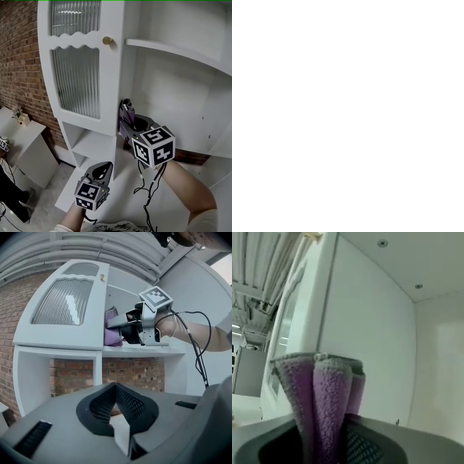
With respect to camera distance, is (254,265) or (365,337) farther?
(254,265)

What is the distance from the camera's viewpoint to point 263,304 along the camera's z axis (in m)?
2.30

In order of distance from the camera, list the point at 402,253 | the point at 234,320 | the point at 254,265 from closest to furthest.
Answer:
the point at 402,253 < the point at 254,265 < the point at 234,320

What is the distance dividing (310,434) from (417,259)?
27.9cm

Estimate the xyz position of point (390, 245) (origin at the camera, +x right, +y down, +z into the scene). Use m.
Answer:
(0.072, -0.159, 0.170)

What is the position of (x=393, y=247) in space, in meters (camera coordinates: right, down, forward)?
(0.079, -0.158, 0.174)

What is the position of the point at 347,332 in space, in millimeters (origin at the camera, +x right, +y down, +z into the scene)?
(-1, -18, 150)

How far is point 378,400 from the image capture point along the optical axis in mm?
181

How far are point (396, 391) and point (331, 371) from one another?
17.2cm

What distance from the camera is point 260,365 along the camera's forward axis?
6.547 ft

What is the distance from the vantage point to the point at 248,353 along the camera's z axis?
1.90 metres

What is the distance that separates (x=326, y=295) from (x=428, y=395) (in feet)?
0.88

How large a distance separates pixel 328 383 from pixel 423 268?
0.26 m

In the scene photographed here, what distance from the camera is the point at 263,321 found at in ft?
11.47

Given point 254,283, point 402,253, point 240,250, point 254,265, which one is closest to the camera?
point 402,253

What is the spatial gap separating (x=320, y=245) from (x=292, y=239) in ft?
5.27

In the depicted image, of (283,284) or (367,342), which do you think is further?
(283,284)

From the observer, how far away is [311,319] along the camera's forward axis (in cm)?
12.0

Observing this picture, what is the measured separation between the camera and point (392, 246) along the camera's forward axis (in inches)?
6.77

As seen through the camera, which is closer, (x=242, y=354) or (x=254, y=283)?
(x=242, y=354)

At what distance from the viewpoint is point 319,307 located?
0.414 ft

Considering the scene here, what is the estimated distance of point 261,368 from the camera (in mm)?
1997

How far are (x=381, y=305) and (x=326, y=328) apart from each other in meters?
0.12
